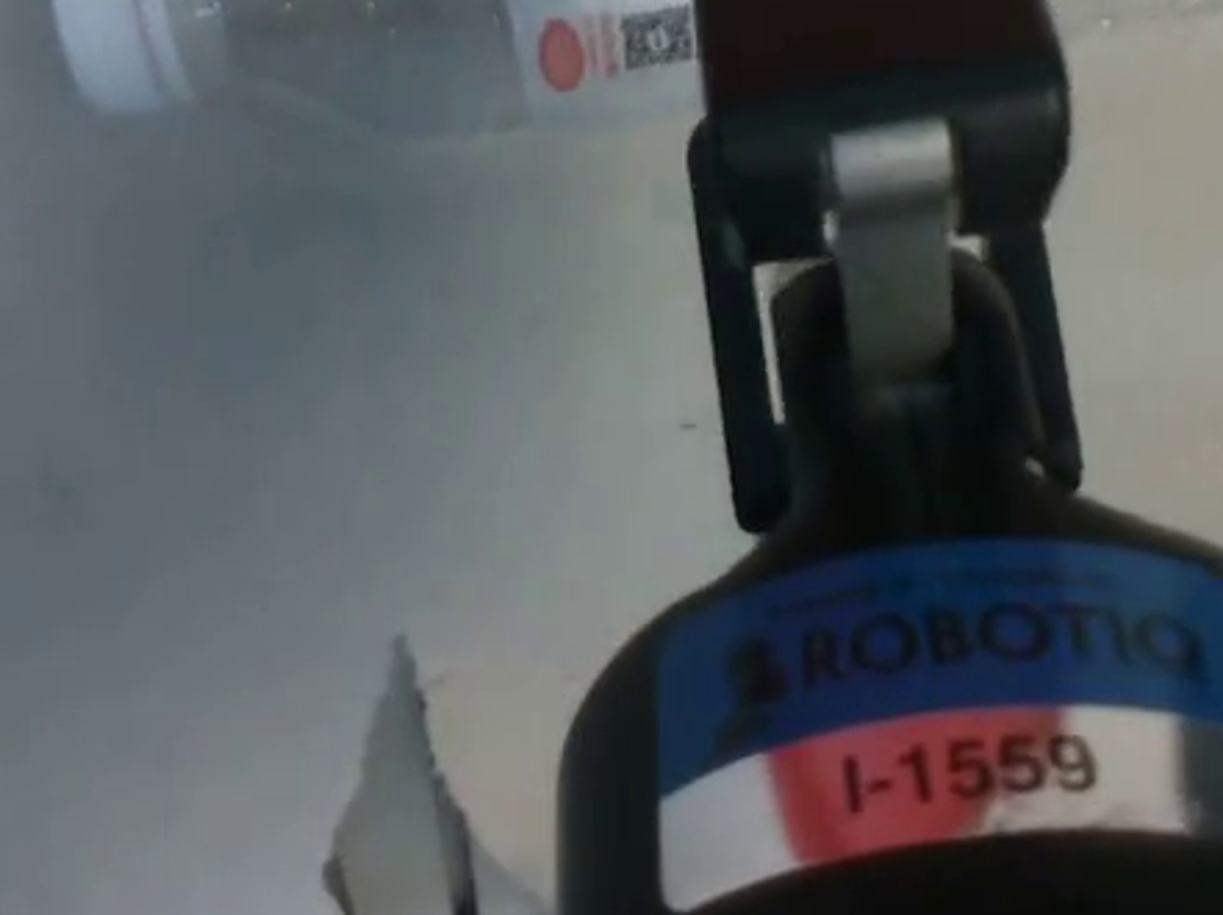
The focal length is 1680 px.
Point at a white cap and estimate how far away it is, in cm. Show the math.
Pixel: (112, 6)
Endpoints: (58, 32), (166, 9)
Apparent size = √((166 − 58)² + (32 − 9)²) = 110 px
True size ≈ 1.8 cm
Distance = focal length × true size ÷ apparent size = 1680 × 1.8 ÷ 110 = 27.5 cm
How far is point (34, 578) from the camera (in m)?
0.416
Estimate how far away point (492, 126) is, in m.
0.283
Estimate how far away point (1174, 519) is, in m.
0.485
